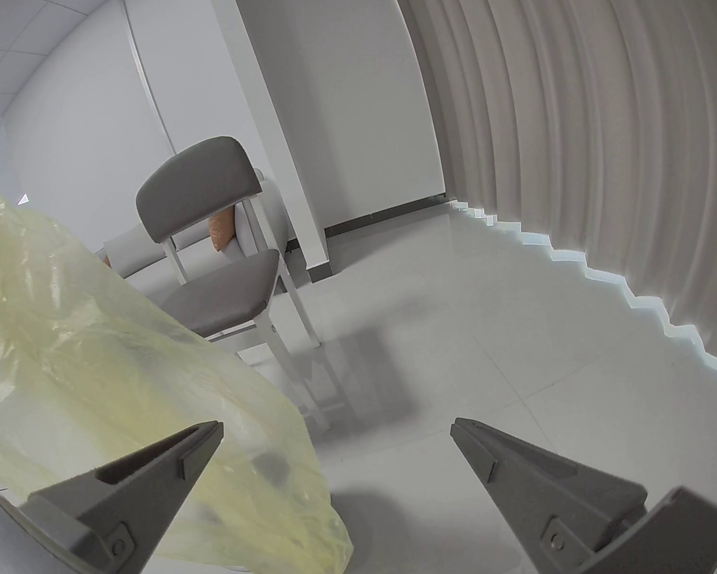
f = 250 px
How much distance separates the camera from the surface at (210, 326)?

approximately 400 mm

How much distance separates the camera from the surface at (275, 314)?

approximately 1250 mm

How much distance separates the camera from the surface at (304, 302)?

approximately 1279 mm

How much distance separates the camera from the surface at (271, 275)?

approximately 545 mm

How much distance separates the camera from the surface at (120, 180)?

approximately 1486 mm

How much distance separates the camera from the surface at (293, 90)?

approximately 1506 mm

